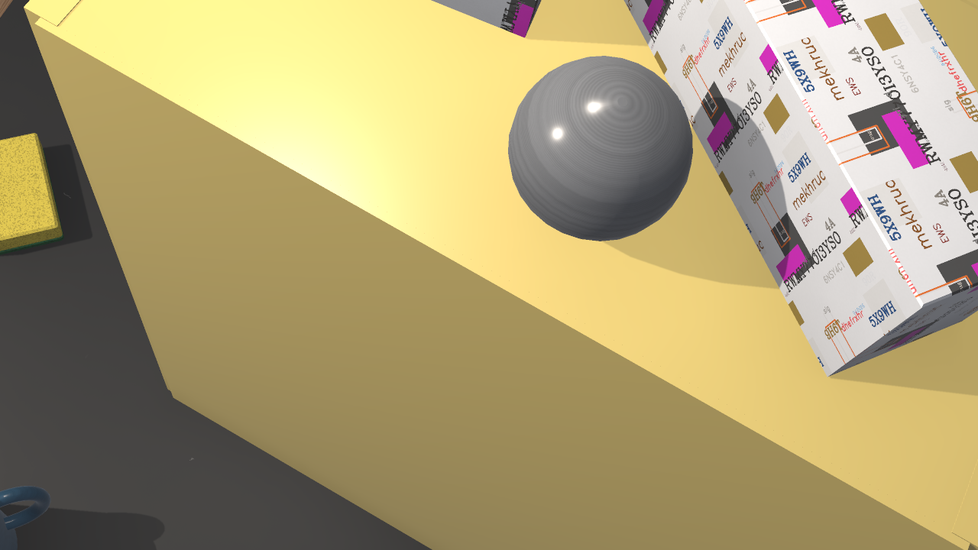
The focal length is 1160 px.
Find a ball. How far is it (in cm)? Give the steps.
Pixel: (600, 148)
Edge pixels: (572, 235), (630, 60)
Size in pixels = √((630 − 572)² + (235 − 60)²) = 184 px
Real size ≈ 6.4 cm
Depth = focal length × real size ÷ size in pixels = 1160 × 6.4 ÷ 184 = 40.3 cm
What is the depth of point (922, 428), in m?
0.44
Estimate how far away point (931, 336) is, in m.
0.45
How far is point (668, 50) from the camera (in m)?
0.47
